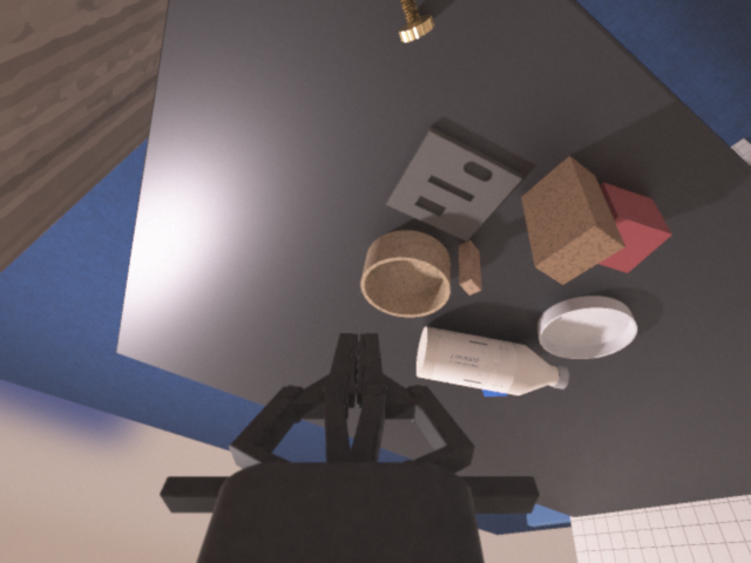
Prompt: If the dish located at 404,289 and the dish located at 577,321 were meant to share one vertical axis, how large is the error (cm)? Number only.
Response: 24

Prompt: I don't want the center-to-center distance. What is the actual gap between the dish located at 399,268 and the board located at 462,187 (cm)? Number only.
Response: 2

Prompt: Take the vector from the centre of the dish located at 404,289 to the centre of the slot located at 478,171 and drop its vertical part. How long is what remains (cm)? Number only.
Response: 14

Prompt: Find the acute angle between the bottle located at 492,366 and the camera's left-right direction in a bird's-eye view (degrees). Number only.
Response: 7

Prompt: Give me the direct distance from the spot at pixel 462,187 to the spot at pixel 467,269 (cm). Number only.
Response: 8

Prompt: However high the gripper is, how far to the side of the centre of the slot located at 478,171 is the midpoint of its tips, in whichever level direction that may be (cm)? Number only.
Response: 8

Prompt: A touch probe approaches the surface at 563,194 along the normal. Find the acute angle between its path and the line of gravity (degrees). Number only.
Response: 90

